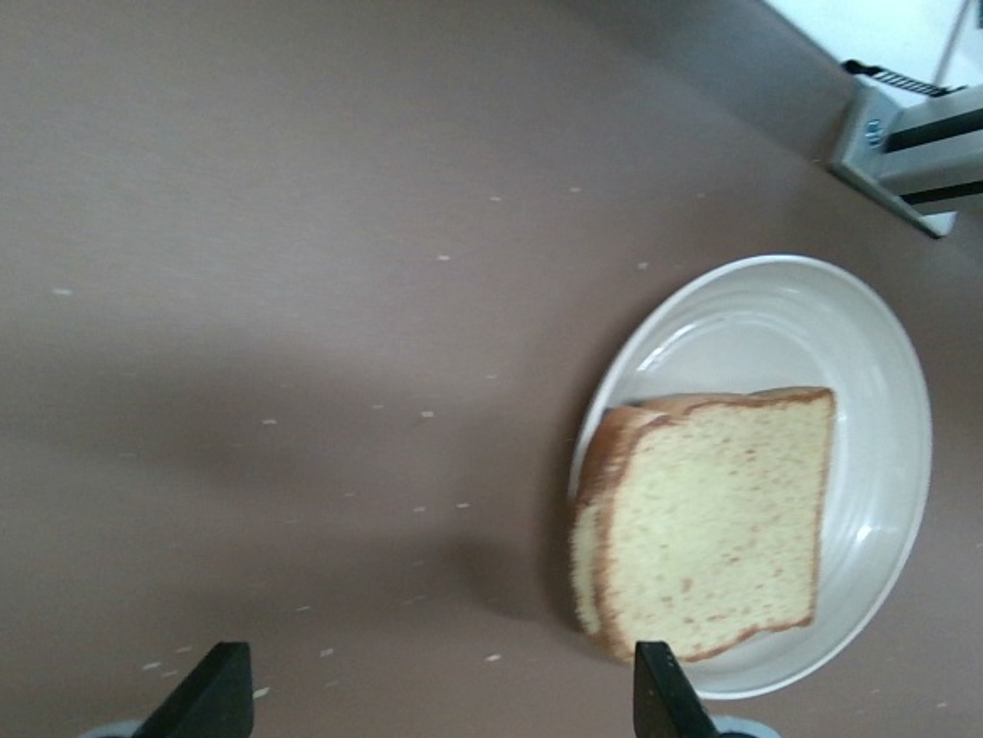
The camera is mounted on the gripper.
> If you kept only the pixel columns with index above width / 2, would the part of the plate @ column 770, row 320 still be visible?
a) no
b) yes
b) yes
> To blur out the part of the plate @ column 770, row 320 for privacy, which half of the image can stay sharp, left or right?
a) right
b) left
b) left
